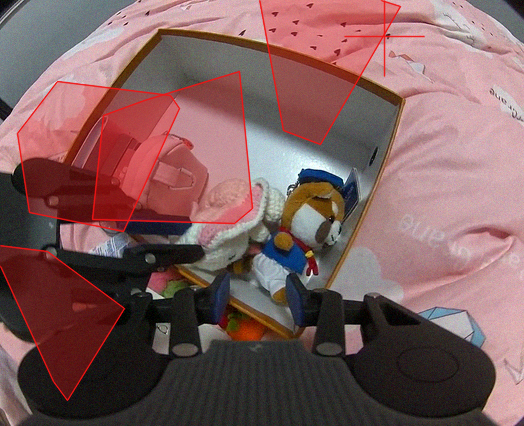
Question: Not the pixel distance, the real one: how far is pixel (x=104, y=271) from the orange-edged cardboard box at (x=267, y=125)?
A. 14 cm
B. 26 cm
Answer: B. 26 cm

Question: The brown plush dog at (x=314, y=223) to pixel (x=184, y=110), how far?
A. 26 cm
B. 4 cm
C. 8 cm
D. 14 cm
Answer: A. 26 cm

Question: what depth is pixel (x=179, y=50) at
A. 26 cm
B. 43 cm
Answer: A. 26 cm

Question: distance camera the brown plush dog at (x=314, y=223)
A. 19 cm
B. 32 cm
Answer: A. 19 cm

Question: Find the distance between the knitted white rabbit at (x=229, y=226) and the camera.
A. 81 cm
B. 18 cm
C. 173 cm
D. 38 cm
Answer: B. 18 cm

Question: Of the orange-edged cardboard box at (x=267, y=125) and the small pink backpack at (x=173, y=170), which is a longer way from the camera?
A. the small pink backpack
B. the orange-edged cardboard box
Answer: B. the orange-edged cardboard box

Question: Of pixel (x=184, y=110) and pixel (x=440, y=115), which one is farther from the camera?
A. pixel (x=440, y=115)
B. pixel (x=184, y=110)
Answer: B. pixel (x=184, y=110)

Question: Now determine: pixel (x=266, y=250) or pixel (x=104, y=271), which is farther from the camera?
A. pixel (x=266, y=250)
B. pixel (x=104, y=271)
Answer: A. pixel (x=266, y=250)

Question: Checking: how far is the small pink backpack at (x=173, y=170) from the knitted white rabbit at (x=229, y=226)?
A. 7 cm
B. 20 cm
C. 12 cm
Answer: A. 7 cm

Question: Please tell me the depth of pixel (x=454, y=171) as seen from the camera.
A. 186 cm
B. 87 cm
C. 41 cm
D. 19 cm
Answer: D. 19 cm

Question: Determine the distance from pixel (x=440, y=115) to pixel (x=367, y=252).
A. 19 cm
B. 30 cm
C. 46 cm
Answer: A. 19 cm

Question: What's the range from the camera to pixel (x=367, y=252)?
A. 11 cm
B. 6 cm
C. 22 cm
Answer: C. 22 cm

